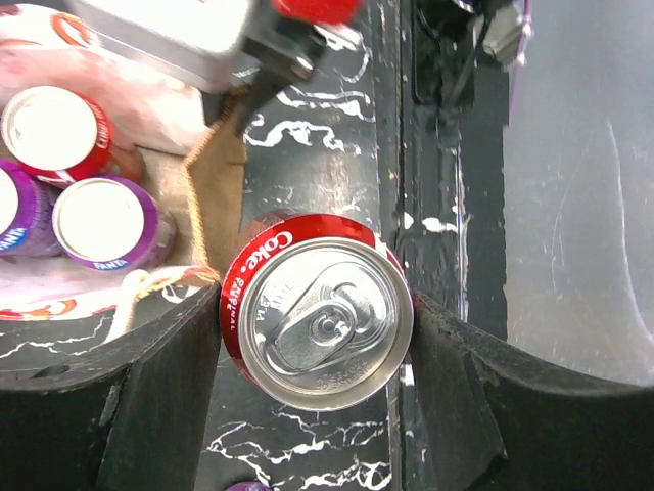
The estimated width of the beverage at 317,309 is 2.4 inches.
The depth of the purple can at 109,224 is 10.2 inches.
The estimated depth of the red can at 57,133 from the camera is 10.0 inches.
